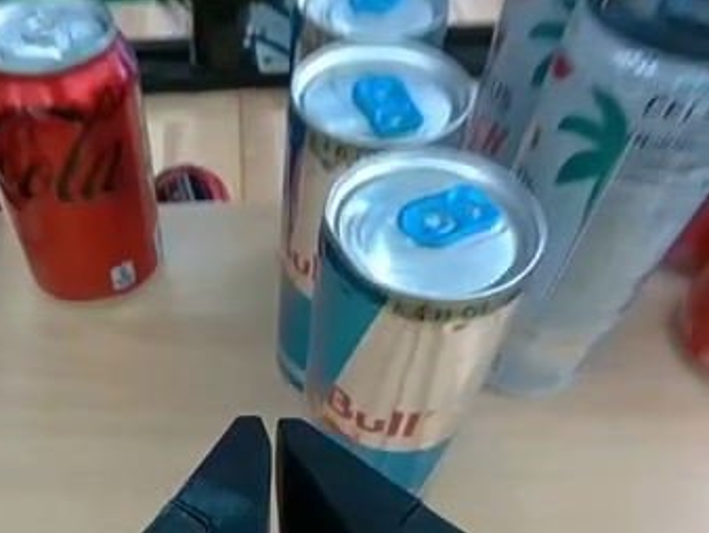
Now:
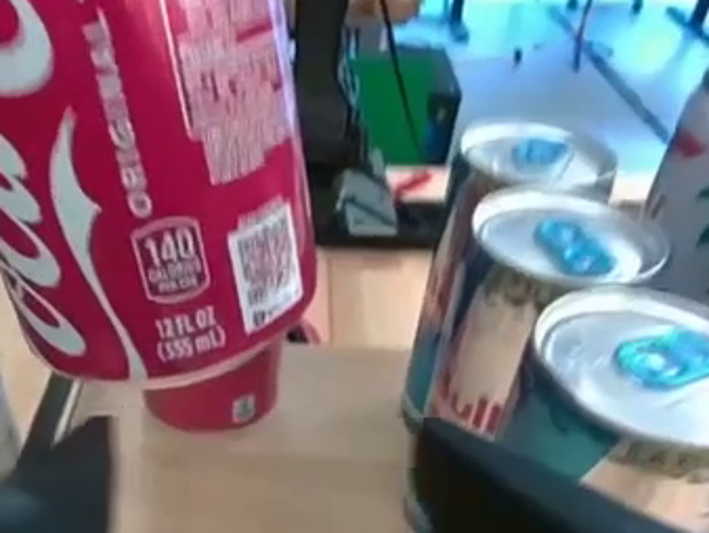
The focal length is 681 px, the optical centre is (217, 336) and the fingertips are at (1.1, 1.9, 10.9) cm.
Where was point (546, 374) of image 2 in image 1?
[333, 243]
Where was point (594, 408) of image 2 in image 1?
[369, 272]
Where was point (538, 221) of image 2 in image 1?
[357, 78]
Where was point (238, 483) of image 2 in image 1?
[121, 348]
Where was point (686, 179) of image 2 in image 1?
[521, 16]
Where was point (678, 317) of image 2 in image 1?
[466, 173]
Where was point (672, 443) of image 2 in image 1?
[428, 300]
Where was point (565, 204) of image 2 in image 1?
[391, 55]
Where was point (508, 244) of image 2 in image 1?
[325, 106]
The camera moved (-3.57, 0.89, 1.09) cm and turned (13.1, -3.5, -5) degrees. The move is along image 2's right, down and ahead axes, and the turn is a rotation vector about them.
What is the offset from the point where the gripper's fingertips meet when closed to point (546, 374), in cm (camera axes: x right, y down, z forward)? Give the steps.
Same point in image 1: (333, 243)
Lens distortion: small
Corrected for the turn = (333, 243) rotated by (-13.1, 3.5, 5) degrees = (377, 412)
Disparity in x = 377 − 546 = -169 px
Pixels from centre = 377 − 217 = 160 px
Depth = (focal length × move right − pixels from centre × move ahead) ÷ disparity = (681 × (-3.57) − 160 × 1.09) ÷ (-169) = (-2431.17 − 174.4) ÷ (-169) = -2605.57 ÷ (-169) = 15.4 cm
Right of the camera = (x − centre x) × depth ÷ focal length = (546 − 217) × 15.4 ÷ 681 = 7.4 cm
Down from the camera = (y − centre y) × depth ÷ focal length = (374 − 336) × 15.4 ÷ 681 = 0.9 cm
Offset = (right, down, depth) − fingertips = (7.4, 0.9, 15.4) − (1.1, 1.9, 10.9) = (6.3, -1.0, 4.5) cm
Between the fingers? no
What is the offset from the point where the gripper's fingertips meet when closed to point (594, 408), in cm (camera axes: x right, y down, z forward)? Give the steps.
Same point in image 1: (369, 272)
Lens distortion: small
Corrected for the turn = (369, 272) rotated by (-13.1, 3.5, 5) degrees = (413, 444)
Disparity in x = 413 − 594 = -181 px
Pixels from centre = 413 − 217 = 196 px
Depth = (focal length × move right − pixels from centre × move ahead) ÷ disparity = (681 × (-3.57) − 196 × 1.09) ÷ (-181) = (-2431.17 − 213.64) ÷ (-181) = -2644.81 ÷ (-181) = 14.6 cm
Right of the camera = (x − centre x) × depth ÷ focal length = (594 − 217) × 14.6 ÷ 681 = 8.1 cm
Down from the camera = (y − centre y) × depth ÷ focal length = (408 − 336) × 14.6 ÷ 681 = 1.5 cm
Offset = (right, down, depth) − fingertips = (8.1, 1.5, 14.6) − (1.1, 1.9, 10.9) = (7.0, -0.4, 3.7) cm
Between the fingers? no
